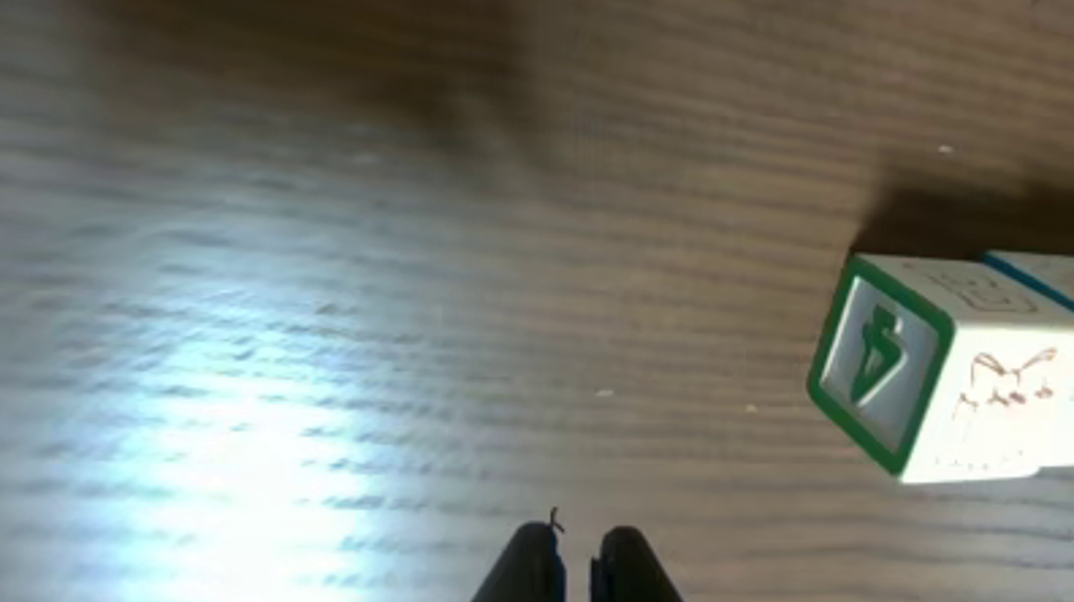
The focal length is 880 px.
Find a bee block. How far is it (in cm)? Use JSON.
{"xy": [947, 364], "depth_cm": 13.6}
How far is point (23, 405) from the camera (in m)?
0.120
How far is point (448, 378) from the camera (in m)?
0.141
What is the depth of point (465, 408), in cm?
14.4
